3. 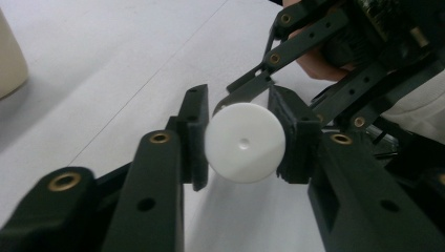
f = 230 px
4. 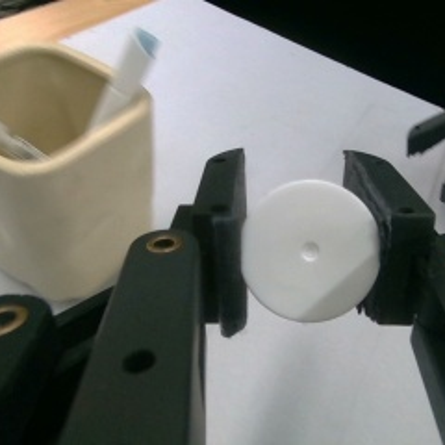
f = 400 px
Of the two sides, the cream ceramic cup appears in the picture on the left.
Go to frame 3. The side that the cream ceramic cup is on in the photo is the left.
